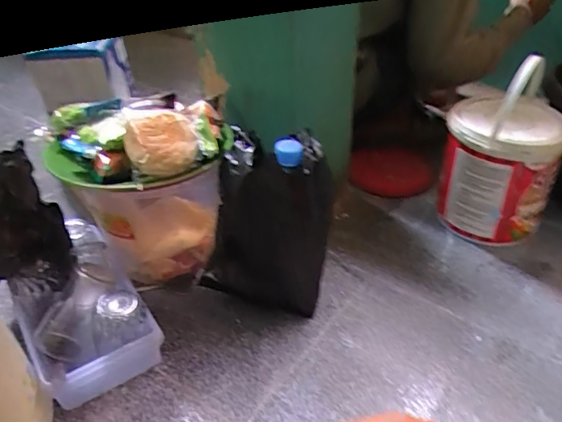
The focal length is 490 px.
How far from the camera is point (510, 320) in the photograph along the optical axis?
2.191 ft

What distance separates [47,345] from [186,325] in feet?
0.564

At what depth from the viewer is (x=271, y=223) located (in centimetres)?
65.8

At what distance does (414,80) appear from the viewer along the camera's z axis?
3.529ft

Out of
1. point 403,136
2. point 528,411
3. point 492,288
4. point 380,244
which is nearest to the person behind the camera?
point 528,411

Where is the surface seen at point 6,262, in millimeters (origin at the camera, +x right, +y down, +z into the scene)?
(-343, 64, 644)

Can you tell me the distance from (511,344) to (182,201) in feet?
1.736

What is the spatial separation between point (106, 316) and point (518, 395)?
0.497 metres

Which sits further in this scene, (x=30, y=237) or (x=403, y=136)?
(x=403, y=136)

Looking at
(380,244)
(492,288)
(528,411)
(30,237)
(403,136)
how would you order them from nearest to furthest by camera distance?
(528,411)
(30,237)
(492,288)
(380,244)
(403,136)

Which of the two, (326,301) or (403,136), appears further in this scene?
(403,136)

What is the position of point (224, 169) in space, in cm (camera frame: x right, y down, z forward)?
(-7.4, -5.5, 65.6)

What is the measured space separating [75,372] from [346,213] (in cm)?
48.7

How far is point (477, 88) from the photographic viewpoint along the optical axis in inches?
35.20

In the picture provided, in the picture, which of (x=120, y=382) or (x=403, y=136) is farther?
(x=403, y=136)

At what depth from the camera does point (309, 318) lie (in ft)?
2.285

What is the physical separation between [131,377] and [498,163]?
574 mm

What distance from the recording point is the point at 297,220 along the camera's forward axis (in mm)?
642

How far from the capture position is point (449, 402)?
0.573 m

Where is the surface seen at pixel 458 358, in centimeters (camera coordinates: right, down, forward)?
(22.8, 19.0, 61.6)

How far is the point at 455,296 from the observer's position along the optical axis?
709mm

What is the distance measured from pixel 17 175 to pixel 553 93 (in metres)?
0.838

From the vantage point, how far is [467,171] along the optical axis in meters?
0.746
